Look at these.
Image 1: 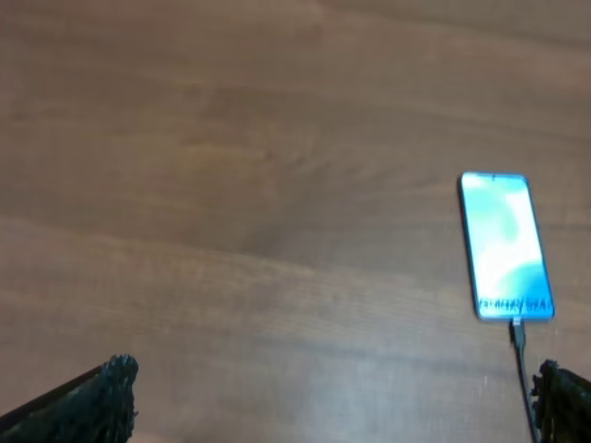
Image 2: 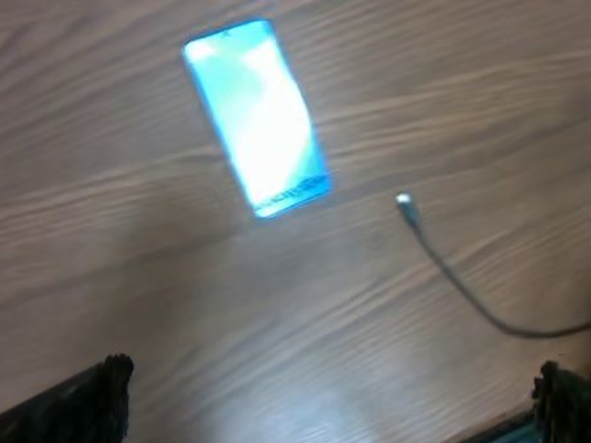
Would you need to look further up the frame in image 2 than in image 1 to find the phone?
yes
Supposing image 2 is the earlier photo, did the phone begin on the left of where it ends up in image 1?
yes
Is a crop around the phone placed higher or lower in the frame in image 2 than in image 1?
higher
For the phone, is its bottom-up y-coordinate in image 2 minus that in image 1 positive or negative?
positive
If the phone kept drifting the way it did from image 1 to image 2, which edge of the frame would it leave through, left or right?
left
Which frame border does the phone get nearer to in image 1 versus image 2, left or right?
right
